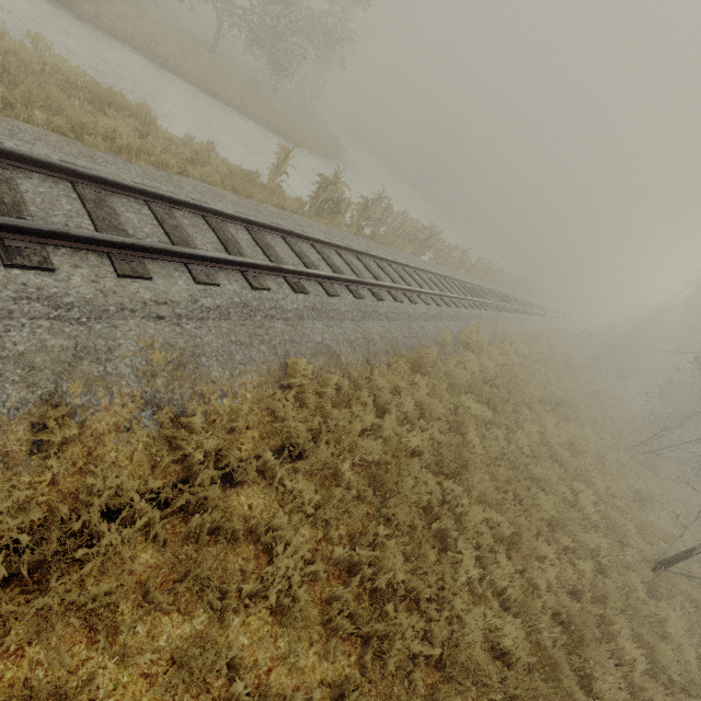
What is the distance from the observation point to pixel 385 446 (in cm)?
587

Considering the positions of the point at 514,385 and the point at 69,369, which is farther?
the point at 514,385

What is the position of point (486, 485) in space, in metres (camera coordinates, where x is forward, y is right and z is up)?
(6.72, 2.62, -2.59)

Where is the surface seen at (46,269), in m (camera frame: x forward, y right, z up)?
(3.67, -3.19, 0.84)

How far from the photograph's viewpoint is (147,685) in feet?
8.49

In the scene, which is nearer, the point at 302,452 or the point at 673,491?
the point at 302,452

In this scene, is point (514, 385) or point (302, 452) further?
point (514, 385)

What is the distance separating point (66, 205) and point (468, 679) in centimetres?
746

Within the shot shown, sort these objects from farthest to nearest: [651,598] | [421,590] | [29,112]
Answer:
[651,598]
[29,112]
[421,590]

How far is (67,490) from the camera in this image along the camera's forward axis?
3.04 m

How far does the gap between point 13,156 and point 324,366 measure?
492 cm

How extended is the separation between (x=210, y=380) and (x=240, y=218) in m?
4.11

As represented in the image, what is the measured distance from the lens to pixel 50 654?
242 centimetres

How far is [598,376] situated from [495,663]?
94.5 feet

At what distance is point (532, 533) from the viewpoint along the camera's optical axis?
581 cm

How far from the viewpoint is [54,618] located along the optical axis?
2.38 m

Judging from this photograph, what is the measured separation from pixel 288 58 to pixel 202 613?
89.3ft

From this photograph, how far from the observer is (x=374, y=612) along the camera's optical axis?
13.0ft

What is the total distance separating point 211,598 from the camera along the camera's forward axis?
304 cm

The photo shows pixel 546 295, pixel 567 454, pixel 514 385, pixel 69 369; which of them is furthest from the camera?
pixel 546 295

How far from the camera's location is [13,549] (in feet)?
8.77

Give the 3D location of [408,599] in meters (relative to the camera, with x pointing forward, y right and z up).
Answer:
(4.01, 0.66, -2.85)
